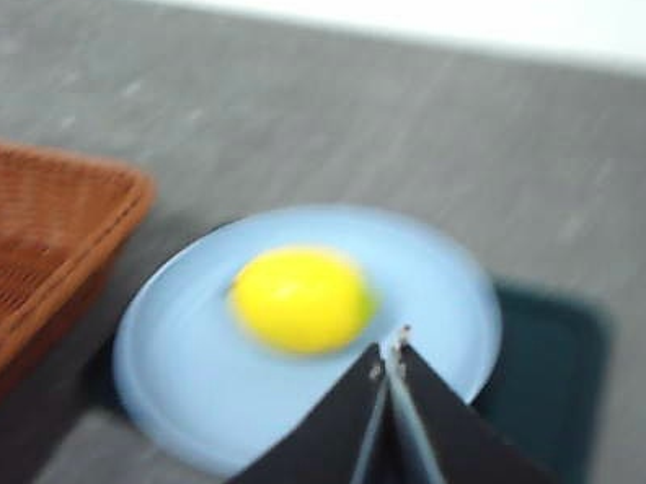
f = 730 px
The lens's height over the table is 31.0 centimeters.
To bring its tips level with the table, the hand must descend 21.2 centimeters.
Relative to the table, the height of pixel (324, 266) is 6.1 centimeters.
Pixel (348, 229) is 2.4 centimeters above the table.
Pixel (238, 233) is 3.0 centimeters above the table.
